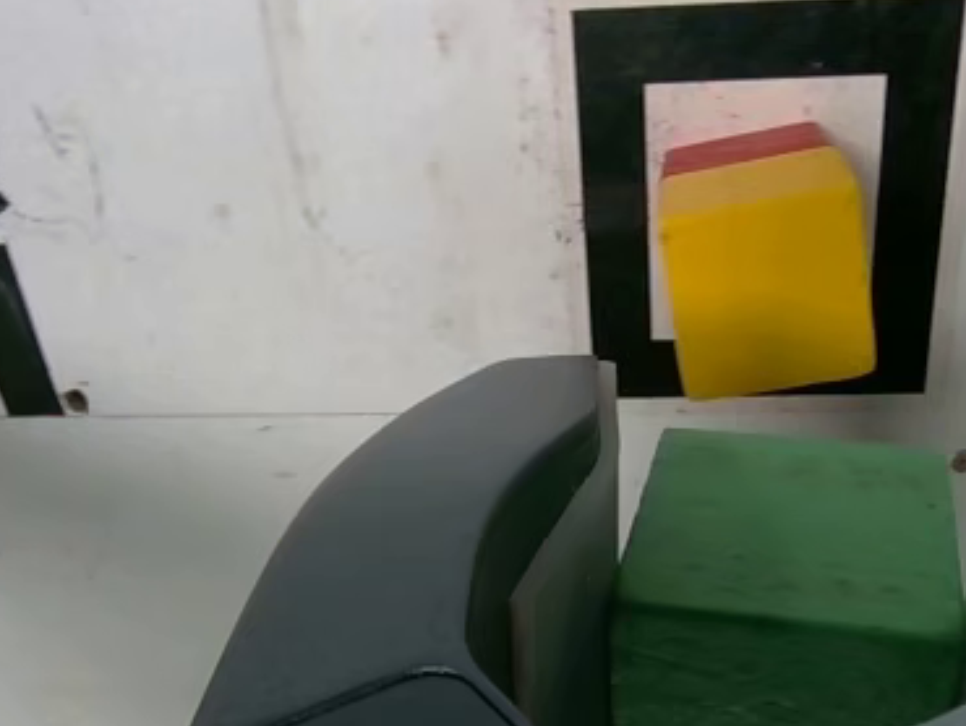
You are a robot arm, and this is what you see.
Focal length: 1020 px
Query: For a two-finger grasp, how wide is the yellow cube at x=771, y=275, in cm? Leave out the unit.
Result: 4.4
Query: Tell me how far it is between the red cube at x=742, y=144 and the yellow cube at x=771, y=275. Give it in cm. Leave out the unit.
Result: 4.8
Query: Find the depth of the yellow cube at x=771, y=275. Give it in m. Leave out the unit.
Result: 0.227
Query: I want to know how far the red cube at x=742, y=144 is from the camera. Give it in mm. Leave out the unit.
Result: 255
